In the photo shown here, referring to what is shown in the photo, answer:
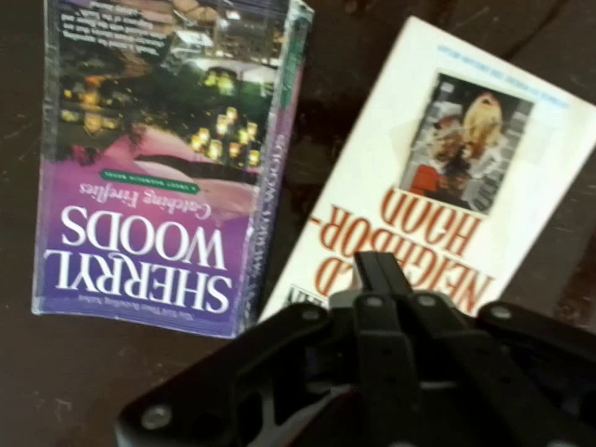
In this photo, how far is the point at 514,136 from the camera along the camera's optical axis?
0.219 meters

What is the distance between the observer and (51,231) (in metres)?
0.227

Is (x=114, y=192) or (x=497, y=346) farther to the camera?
(x=114, y=192)

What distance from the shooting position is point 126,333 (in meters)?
0.279

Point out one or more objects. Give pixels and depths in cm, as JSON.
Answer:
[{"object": "purple novel", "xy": [143, 174], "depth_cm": 21.8}, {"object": "white novel", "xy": [454, 155], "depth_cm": 22.2}]

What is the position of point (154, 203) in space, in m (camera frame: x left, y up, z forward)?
(0.070, 0.010, 0.221)

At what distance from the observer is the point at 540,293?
24.7 centimetres

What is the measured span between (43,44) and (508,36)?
240 millimetres

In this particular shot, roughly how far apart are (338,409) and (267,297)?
0.164 metres

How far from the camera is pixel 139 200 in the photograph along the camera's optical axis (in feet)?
0.725

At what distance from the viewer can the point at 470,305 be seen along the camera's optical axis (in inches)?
9.35

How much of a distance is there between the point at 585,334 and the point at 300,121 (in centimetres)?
16.6

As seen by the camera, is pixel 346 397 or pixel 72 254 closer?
pixel 346 397

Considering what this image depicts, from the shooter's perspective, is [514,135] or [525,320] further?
[514,135]

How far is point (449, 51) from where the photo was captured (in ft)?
0.695

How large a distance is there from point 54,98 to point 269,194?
0.359 ft

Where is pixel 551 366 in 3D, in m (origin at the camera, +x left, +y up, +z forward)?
(-0.061, -0.034, 0.109)

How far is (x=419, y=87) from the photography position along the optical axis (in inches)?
8.51
